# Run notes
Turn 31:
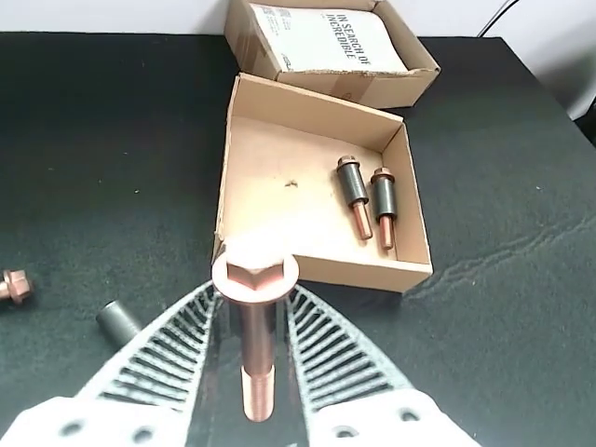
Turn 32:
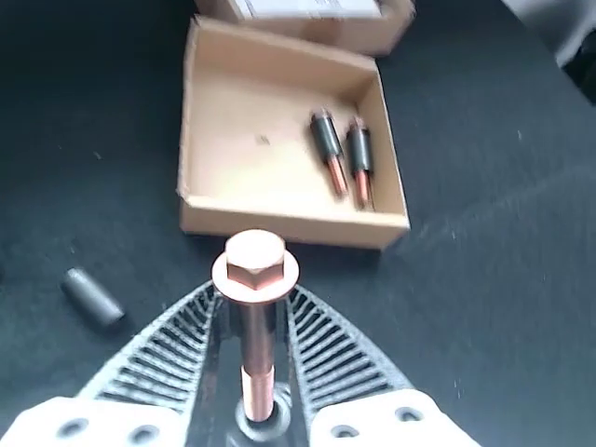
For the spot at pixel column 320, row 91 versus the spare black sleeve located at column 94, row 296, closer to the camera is the spare black sleeve located at column 94, row 296.
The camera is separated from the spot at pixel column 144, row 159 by 28.8 cm.
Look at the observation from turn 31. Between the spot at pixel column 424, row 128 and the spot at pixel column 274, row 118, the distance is 18.2 cm.
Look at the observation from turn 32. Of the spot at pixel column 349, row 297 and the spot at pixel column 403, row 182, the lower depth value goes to the spot at pixel column 349, row 297.
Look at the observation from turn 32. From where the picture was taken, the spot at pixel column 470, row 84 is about 45.8 cm away.
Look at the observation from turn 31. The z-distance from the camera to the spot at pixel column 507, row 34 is 65.6 cm.
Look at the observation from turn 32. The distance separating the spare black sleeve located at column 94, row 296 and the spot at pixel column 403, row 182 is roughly 25.0 cm.
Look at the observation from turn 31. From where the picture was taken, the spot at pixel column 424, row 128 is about 46.7 cm away.
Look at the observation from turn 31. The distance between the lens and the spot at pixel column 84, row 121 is 31.6 cm.
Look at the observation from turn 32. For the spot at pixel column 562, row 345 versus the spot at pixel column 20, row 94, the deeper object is the spot at pixel column 562, row 345.
